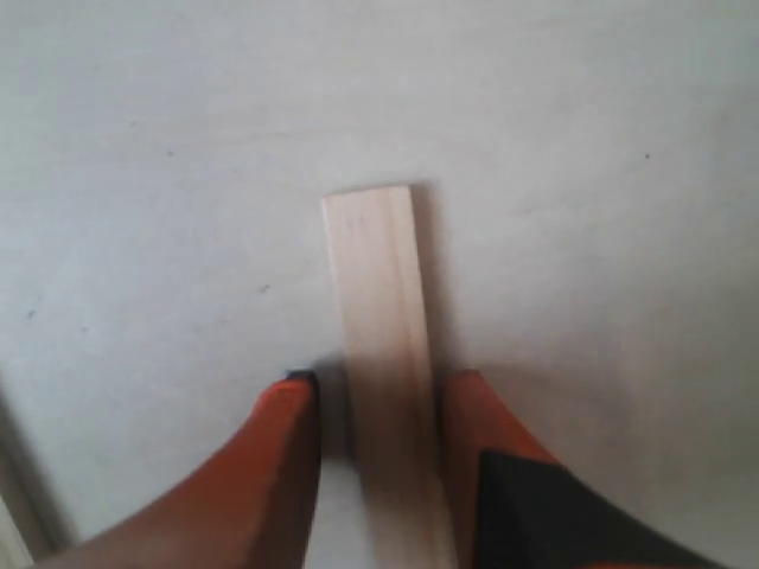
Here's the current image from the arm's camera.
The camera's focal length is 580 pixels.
### please estimate depth for the slat at (370, 222)
(in inches) A rough figure will do. Answer in a sentence.
Looking through the camera, the slat at (370, 222) is about 5 inches away.

